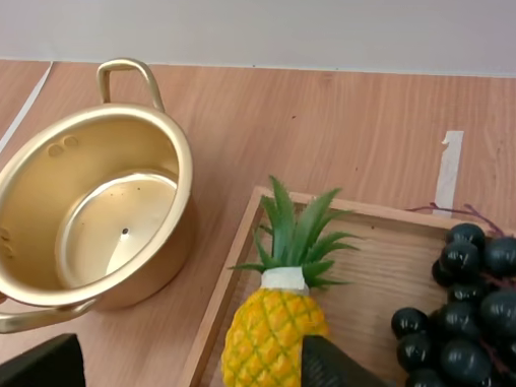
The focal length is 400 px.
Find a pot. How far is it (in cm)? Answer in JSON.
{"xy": [25, 214], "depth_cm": 31.3}
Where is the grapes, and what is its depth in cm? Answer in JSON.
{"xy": [477, 322], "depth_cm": 19.1}
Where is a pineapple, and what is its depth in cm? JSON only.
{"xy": [269, 343], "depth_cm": 19.9}
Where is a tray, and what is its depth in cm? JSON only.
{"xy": [376, 292], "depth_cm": 25.3}
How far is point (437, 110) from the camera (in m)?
0.312
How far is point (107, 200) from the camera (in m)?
0.349
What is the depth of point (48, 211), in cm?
33.2
